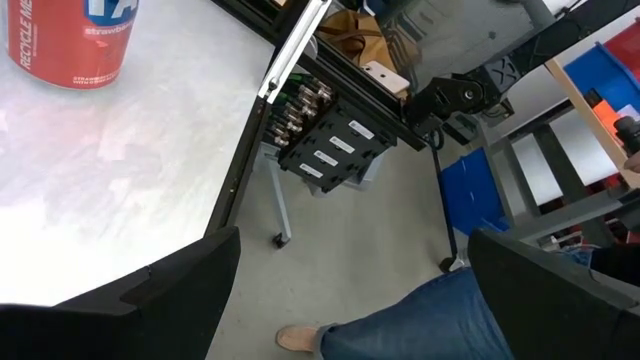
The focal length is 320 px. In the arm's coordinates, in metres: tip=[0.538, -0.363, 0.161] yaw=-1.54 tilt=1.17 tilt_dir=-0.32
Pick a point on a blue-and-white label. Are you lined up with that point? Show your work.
Blue-and-white label: at (103, 16)
Going straight down, the gripper lands at: (184, 336)
Offset right in the image ≈ -0.120 m
Offset up in the image ≈ 0.145 m
Image right, in the arm's axes = (cos(yaw), sin(yaw)) = (cos(-1.54), sin(-1.54)) = (0.031, -1.000)
Image up, in the arm's axes = (-sin(yaw), cos(yaw)) = (1.000, 0.031)
Move = offset right * image right + offset up * image up = -0.120 * (0.031, -1.000) + 0.145 * (1.000, 0.031) = (0.141, 0.124) m
Target = tip + move = (0.538, -0.363) + (0.141, 0.124) = (0.679, -0.239) m
Length of the move = sqrt(0.141^2 + 0.124^2) = 0.188 m
Lined up (within 0.02 m)? 0.188 >= 0.02, so no
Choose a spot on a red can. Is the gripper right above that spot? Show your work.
Red can: at (67, 36)
Going straight down, the gripper lands at: (184, 336)
Offset right in the image ≈ -0.132 m
Offset up in the image ≈ 0.136 m
Image right, in the arm's axes = (cos(yaw), sin(yaw)) = (cos(-1.54), sin(-1.54)) = (0.031, -1.000)
Image up, in the arm's axes = (-sin(yaw), cos(yaw)) = (1.000, 0.031)
Move = offset right * image right + offset up * image up = -0.132 * (0.031, -1.000) + 0.136 * (1.000, 0.031) = (0.132, 0.136) m
Target = tip + move = (0.538, -0.363) + (0.132, 0.136) = (0.670, -0.227) m
Length of the move = sqrt(0.132^2 + 0.136^2) = 0.190 m
Lined up (within 0.02 m)? 0.190 >= 0.02, so no
